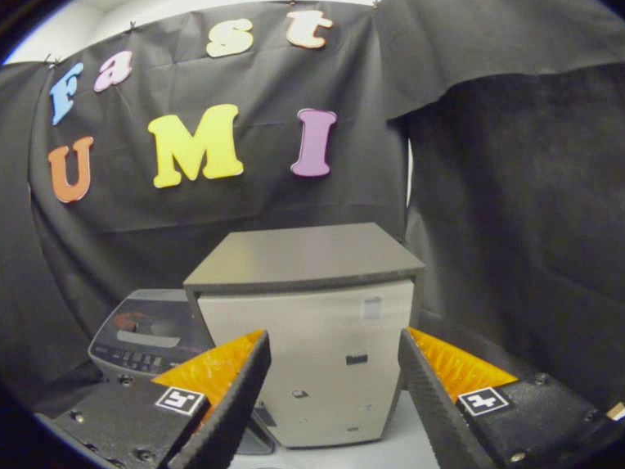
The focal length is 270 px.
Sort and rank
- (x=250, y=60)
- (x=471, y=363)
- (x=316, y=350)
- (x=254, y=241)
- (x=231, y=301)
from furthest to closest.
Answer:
(x=250, y=60) → (x=254, y=241) → (x=316, y=350) → (x=231, y=301) → (x=471, y=363)

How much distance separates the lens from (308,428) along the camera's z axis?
0.535m

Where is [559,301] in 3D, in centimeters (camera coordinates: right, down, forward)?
(52.6, 16.7, 37.5)

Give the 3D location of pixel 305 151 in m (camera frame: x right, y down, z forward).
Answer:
(-0.031, -0.362, 0.972)

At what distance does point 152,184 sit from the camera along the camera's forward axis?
888 mm

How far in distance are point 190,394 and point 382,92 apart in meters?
1.081

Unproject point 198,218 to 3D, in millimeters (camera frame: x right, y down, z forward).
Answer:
(-442, -73, 971)

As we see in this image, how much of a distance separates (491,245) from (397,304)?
1.310ft

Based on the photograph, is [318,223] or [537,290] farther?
[318,223]

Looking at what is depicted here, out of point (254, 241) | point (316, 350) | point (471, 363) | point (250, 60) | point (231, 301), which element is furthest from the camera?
point (250, 60)

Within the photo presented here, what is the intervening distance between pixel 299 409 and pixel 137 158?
1.087m

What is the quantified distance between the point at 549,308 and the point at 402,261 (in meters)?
0.406

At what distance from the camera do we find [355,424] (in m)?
0.550

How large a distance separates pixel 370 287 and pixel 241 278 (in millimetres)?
196

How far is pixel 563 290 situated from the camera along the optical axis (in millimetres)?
366

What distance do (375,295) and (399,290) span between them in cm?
4.1

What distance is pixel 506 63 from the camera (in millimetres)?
284

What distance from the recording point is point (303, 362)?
427mm

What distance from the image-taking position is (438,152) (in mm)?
739

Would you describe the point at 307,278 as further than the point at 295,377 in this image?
No

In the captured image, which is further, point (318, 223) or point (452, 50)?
point (318, 223)

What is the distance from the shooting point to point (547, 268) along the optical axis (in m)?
0.411

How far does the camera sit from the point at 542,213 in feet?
1.343
